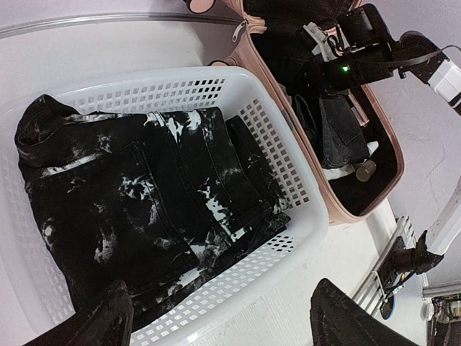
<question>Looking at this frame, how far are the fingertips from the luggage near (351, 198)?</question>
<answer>roughly 16.9 in</answer>
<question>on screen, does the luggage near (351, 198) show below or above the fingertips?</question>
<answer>above</answer>
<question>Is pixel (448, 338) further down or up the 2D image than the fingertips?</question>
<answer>down</answer>
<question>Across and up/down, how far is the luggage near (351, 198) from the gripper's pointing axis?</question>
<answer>right 9.9 in / down 6.1 in</answer>
